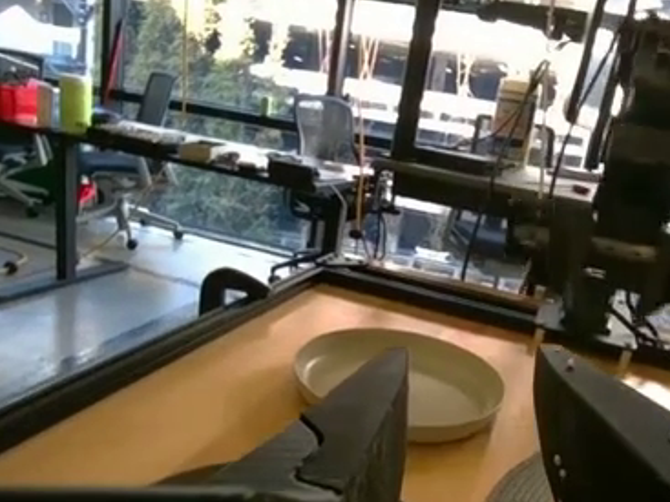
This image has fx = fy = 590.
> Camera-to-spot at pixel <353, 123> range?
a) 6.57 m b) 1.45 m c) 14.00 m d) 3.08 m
d) 3.08 m
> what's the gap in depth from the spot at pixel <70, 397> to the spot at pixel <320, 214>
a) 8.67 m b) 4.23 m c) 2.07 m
c) 2.07 m
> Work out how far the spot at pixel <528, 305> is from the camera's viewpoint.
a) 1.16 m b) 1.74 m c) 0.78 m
c) 0.78 m
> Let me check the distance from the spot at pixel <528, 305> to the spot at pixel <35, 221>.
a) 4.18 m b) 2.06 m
a) 4.18 m
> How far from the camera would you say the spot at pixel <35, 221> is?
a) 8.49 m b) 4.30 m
b) 4.30 m
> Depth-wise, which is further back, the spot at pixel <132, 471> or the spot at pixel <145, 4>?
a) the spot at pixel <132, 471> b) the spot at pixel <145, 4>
b) the spot at pixel <145, 4>
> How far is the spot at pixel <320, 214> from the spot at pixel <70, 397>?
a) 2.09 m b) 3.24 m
a) 2.09 m
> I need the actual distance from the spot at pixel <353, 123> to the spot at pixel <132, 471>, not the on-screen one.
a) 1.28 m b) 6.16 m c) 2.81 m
c) 2.81 m
